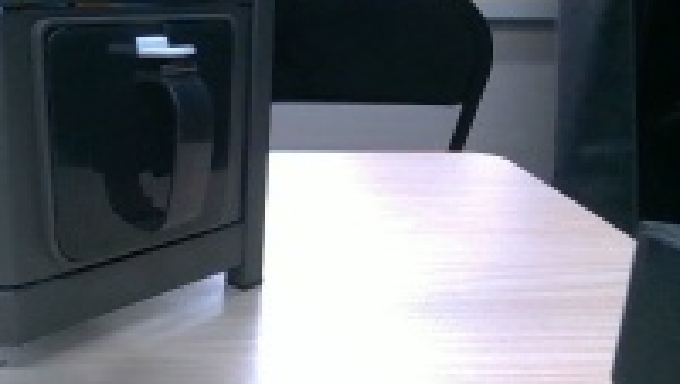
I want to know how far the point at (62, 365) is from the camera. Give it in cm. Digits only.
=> 19.5
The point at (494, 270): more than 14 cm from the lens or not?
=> Yes
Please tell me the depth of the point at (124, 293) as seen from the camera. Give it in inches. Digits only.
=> 8.1
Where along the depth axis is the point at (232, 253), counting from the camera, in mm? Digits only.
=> 245
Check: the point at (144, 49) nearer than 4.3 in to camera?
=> No
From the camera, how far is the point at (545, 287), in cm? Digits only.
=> 28.1
